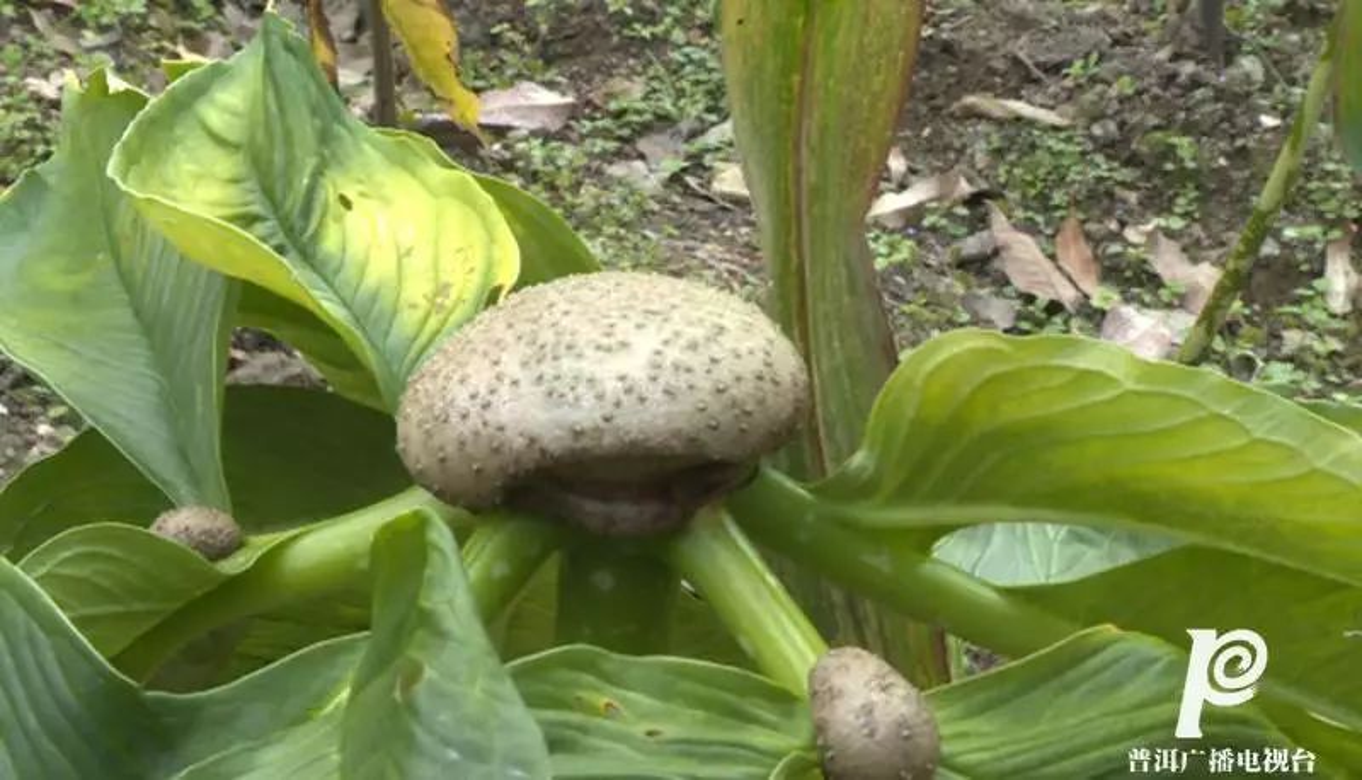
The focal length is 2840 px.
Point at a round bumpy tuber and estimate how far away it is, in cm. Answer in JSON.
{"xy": [603, 402], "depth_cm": 59.8}
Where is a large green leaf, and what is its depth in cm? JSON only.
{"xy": [317, 205], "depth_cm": 71.0}
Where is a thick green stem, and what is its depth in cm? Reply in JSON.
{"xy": [312, 576], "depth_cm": 64.2}
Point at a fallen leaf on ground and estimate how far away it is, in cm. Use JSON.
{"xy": [1008, 109], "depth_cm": 159.8}
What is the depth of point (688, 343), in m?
0.610
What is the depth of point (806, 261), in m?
0.723
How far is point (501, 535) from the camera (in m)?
0.627
